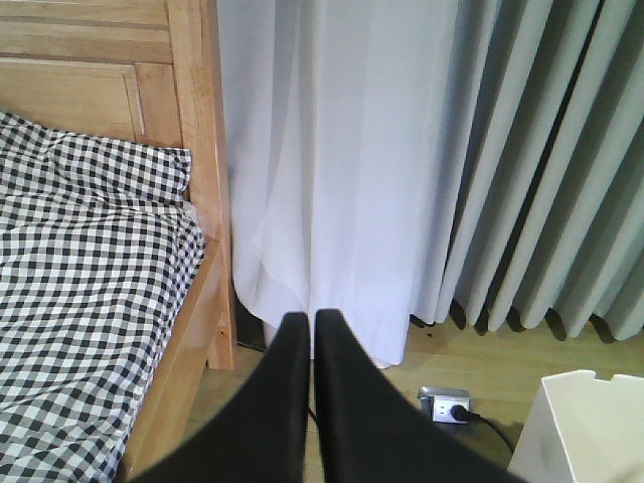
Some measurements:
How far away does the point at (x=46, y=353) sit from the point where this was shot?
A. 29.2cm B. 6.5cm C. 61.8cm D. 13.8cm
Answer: C
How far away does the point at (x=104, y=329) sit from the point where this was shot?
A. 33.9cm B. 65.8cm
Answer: B
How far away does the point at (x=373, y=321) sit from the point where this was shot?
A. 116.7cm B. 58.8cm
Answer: A
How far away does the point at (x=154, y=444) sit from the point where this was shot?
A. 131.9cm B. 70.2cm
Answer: B
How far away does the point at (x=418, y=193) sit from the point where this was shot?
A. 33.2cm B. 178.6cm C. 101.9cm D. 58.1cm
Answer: C
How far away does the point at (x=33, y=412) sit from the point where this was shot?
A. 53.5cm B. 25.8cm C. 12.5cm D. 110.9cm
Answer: A
